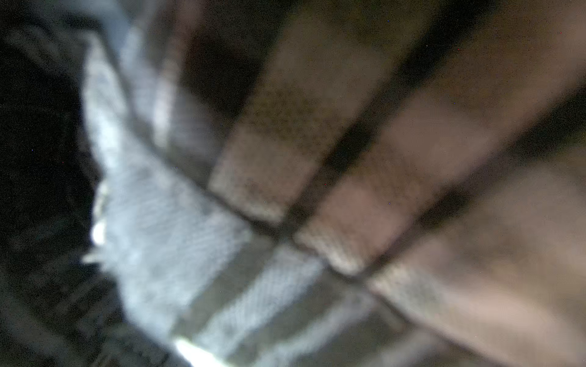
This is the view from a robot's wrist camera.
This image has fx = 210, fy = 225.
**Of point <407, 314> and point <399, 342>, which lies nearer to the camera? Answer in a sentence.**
Checking point <407, 314> against point <399, 342>, the one with less depth is point <399, 342>.

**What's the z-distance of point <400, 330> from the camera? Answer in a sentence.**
The camera sees point <400, 330> at a depth of 2.8 inches.

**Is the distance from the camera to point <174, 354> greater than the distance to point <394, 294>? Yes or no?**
no

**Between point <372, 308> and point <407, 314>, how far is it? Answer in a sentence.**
Measured point to point, point <407, 314> and point <372, 308> are 0.8 inches apart.

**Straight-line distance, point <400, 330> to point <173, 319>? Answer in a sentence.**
Point <173, 319> lies at a distance from point <400, 330> of about 5.4 inches.

